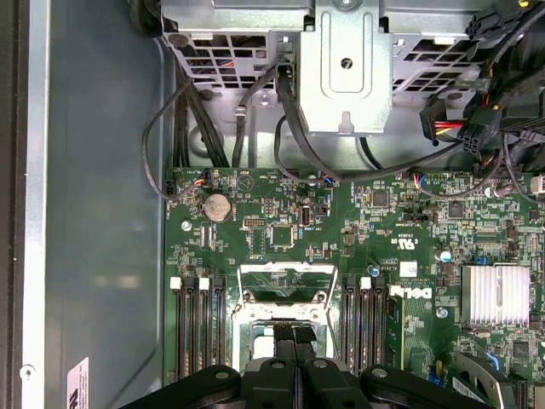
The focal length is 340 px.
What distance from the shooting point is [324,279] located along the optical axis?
0.26 metres

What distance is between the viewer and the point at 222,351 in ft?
0.83

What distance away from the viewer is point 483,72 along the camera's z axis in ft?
0.60

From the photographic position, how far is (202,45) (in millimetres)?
194

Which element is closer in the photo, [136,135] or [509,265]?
[136,135]

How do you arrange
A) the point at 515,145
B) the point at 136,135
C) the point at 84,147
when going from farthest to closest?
1. the point at 515,145
2. the point at 136,135
3. the point at 84,147

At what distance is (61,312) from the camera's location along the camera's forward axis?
13.4 centimetres

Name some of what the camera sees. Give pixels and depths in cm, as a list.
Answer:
- cpu cover (286, 267): 25.5 cm

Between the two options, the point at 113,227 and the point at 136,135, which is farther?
the point at 136,135

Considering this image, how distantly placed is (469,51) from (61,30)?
0.21 m

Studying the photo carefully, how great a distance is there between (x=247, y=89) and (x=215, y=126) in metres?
0.04

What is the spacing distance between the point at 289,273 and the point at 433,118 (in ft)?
0.48

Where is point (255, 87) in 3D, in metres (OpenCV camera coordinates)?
(-0.013, -0.090, 0.249)

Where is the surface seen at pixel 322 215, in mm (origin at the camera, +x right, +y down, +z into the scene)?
(37, 5, 252)

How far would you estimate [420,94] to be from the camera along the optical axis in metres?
0.27

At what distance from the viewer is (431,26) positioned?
177 mm

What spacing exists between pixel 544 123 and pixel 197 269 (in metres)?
0.24

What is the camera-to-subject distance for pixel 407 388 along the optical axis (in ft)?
0.33
